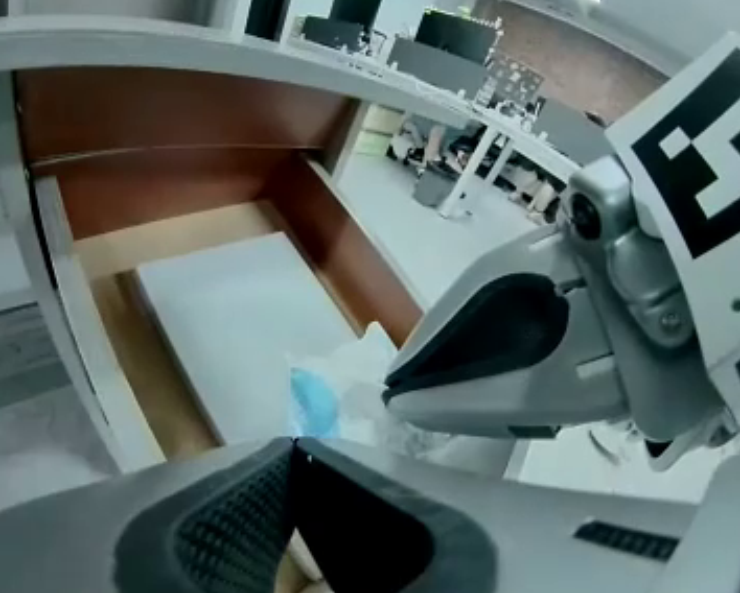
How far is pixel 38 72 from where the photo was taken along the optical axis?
0.06 metres

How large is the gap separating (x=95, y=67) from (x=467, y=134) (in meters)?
2.85

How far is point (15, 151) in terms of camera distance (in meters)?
0.07

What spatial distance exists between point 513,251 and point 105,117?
204 mm

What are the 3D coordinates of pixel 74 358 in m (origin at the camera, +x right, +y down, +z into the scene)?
(-0.203, 0.046, 0.158)

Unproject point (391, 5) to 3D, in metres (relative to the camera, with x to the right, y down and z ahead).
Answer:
(0.456, -3.470, 3.043)

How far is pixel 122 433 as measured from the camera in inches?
2.95

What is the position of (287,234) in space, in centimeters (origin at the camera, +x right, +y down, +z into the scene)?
(-6.7, -5.2, 25.2)

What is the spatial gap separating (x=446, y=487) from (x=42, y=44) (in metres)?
0.15

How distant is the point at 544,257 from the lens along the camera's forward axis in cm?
13.7

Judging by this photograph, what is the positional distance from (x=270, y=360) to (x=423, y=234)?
1899 millimetres

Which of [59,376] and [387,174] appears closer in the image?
[59,376]

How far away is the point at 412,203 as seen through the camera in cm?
230.6

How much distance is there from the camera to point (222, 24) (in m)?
0.29

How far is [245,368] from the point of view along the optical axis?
15.8 cm

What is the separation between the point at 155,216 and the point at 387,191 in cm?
223.1

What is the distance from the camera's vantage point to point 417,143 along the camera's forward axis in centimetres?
284.3

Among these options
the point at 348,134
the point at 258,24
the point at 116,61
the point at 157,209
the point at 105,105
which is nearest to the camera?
the point at 116,61

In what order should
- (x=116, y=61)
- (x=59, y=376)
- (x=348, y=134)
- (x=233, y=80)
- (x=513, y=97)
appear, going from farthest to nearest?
(x=513, y=97)
(x=59, y=376)
(x=348, y=134)
(x=233, y=80)
(x=116, y=61)

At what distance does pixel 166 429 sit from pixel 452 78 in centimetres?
245.8

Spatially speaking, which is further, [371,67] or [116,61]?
[371,67]

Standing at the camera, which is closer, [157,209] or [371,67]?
[157,209]

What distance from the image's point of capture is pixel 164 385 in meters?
0.13
